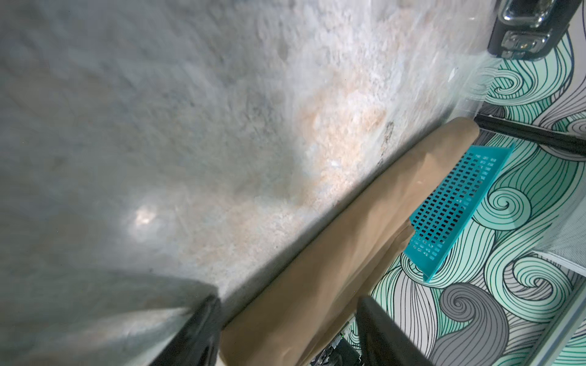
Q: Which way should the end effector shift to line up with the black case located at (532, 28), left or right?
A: Right.
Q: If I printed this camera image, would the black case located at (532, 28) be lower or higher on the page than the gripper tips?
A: Higher.
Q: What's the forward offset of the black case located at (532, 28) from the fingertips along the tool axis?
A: 9 inches.
